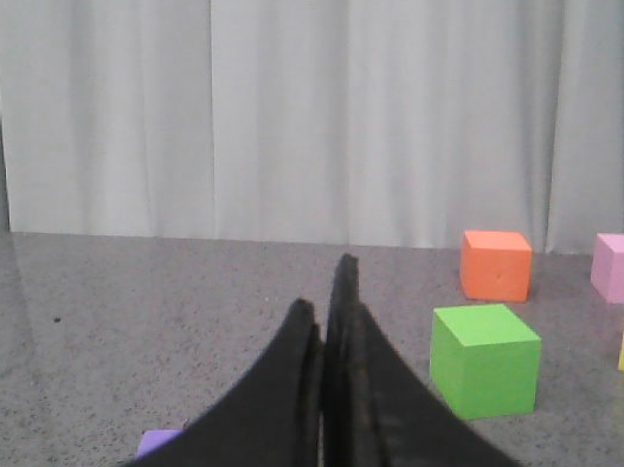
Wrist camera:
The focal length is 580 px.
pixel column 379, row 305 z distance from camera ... 61.0 centimetres.
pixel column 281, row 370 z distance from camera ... 9.2 centimetres.
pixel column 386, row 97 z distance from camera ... 73.1 centimetres.
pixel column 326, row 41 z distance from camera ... 72.0 centimetres.
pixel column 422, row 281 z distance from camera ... 66.9 centimetres.
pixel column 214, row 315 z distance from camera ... 58.9 centimetres.
